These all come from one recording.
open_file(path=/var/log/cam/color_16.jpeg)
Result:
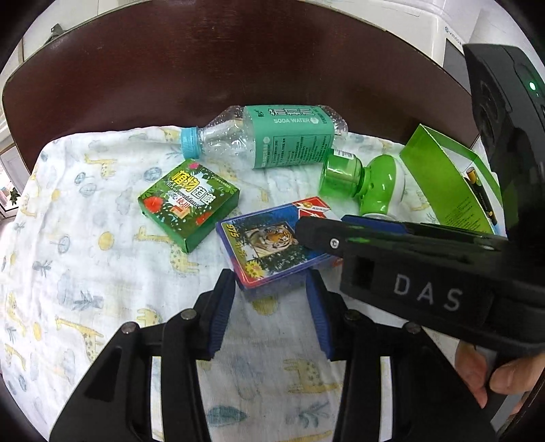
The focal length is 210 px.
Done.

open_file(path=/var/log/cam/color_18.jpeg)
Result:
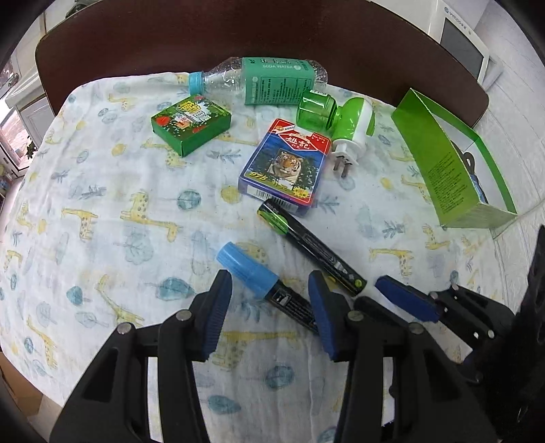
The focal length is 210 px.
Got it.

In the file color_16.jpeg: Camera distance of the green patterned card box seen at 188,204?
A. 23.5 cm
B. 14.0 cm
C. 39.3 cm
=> B
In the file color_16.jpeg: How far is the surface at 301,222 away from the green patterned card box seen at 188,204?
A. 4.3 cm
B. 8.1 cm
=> B
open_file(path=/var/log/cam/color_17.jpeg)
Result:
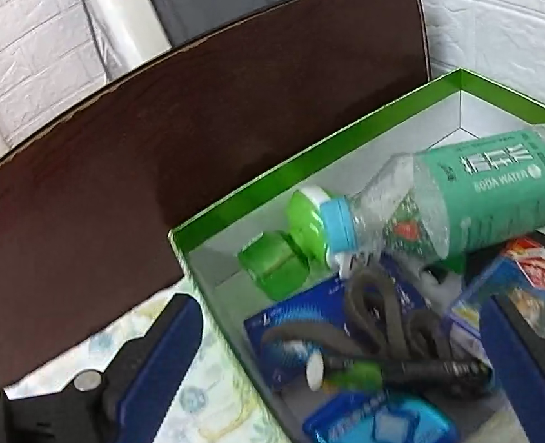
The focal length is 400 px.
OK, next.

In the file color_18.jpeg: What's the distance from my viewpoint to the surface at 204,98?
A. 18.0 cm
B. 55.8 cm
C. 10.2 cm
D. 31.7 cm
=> A
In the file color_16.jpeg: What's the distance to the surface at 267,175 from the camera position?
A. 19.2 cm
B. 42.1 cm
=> A
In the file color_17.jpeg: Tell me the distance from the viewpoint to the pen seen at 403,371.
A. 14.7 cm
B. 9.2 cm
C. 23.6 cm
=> A
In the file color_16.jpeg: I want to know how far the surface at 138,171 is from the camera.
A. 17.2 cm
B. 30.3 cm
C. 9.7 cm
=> A
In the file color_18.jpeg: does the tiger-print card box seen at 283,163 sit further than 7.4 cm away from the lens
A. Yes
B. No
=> A
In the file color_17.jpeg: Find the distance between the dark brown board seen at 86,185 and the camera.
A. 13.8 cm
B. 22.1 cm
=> B
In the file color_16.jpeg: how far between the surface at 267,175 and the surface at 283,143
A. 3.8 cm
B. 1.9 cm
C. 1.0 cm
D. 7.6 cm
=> A
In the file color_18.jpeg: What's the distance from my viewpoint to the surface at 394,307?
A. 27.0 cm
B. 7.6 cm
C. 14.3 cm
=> C
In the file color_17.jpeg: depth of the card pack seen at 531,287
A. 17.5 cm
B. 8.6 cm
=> A
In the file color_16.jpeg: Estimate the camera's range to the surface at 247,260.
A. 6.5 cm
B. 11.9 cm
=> B
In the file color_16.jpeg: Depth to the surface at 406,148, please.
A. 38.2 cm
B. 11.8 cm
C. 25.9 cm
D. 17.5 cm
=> C
